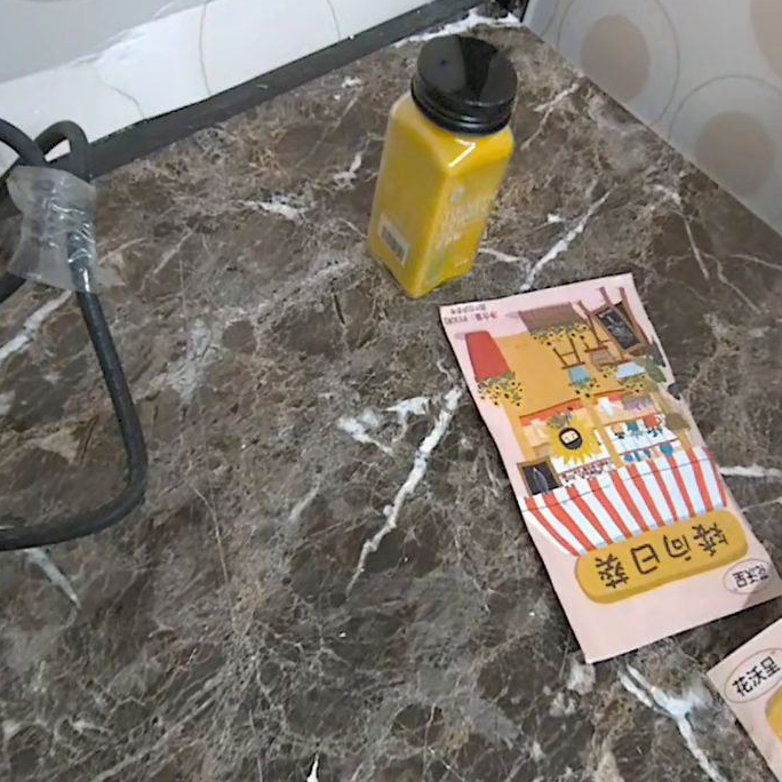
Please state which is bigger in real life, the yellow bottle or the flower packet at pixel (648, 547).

The flower packet

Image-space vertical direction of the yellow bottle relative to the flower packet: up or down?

Up

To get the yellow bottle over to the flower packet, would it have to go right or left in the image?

Right

